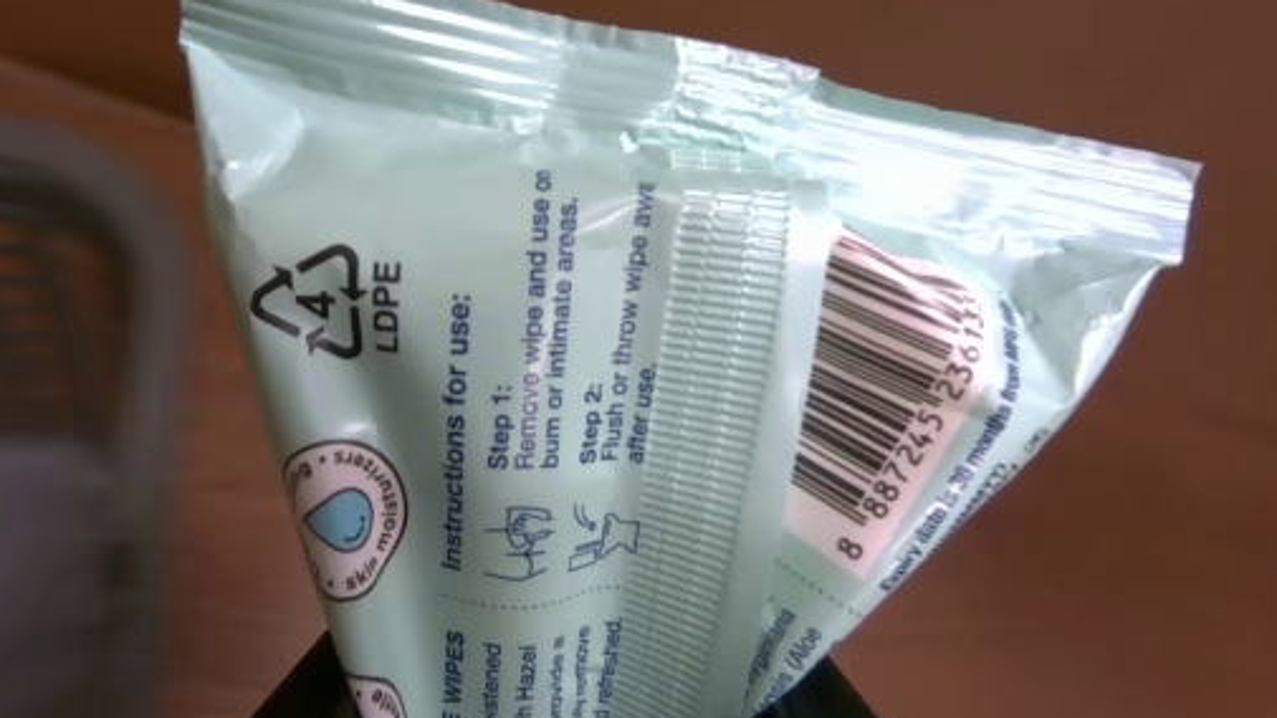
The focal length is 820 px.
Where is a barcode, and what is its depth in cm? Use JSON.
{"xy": [901, 352], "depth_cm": 7.3}
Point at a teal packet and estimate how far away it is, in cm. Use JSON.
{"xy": [686, 304], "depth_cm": 6.8}
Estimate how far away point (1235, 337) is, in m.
0.712
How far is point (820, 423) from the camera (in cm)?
7.4
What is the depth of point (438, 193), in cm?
6.7
